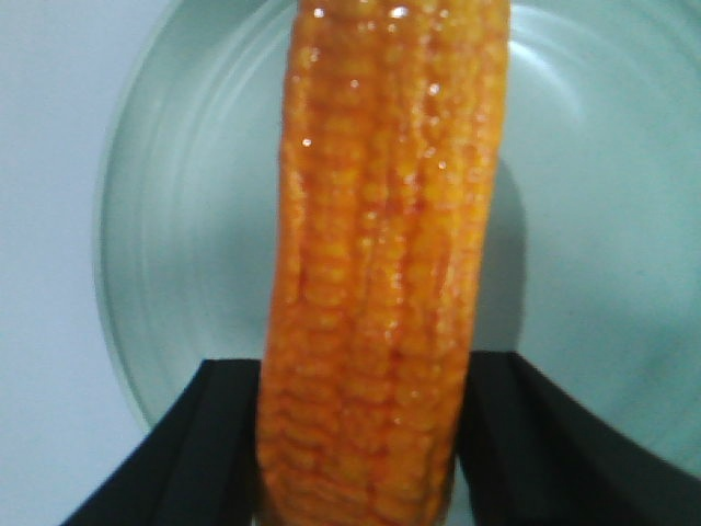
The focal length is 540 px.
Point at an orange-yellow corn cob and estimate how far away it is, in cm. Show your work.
Position in the image: (395, 87)
Edges: (279, 253), (477, 269)
Size in pixels = sqrt((477 - 279)^2 + (269 - 253)^2) = 199 px
Real size: about 3.4 cm
Depth = focal length * real size / size in pixels = 540 * 3.4 / 199 = 9.2 cm
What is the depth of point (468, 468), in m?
0.098
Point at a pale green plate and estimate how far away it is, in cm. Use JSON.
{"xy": [593, 287], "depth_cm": 14.5}
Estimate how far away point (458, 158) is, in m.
0.086
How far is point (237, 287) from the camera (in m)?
0.175
